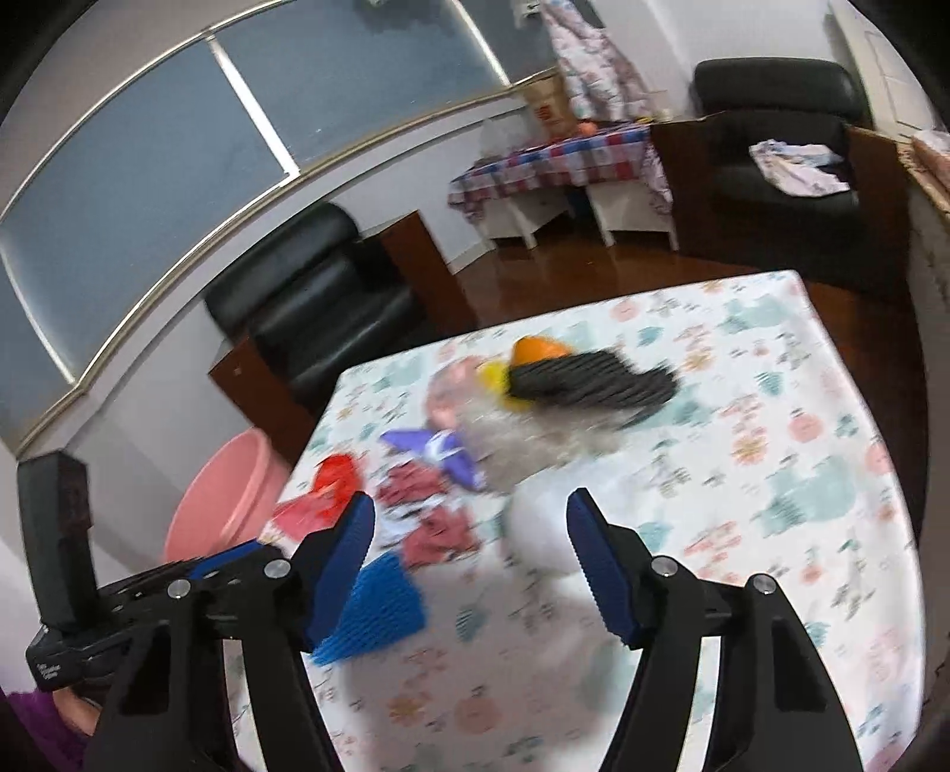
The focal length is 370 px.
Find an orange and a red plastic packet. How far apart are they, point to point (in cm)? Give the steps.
Orange: pixel (535, 347), depth: about 28.4 cm
Red plastic packet: pixel (314, 510), depth: about 29.0 cm
Gap in the image plane: about 23.3 cm
Depth gap = 29.0 - 28.4 = 0.6 cm
Straight-line distance = sqrt(gap in the image plane^2 + depth gap^2) = sqrt(23.3^2 + 0.6^2) = 23.3 cm
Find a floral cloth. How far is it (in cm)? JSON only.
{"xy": [766, 462], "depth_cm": 15.4}
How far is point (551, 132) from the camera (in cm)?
145.8
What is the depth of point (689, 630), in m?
0.052
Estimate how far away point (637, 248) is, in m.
1.390
